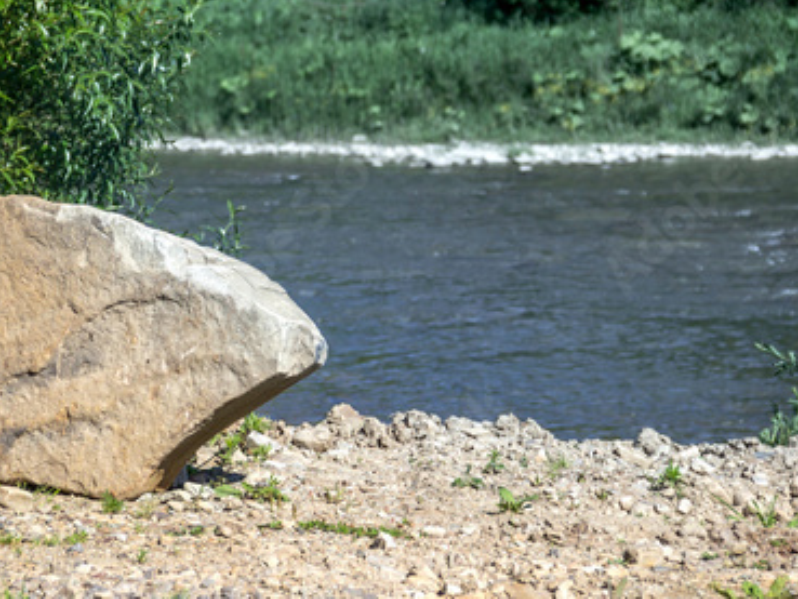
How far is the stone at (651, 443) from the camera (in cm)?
560.5
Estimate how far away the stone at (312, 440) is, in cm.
544.3
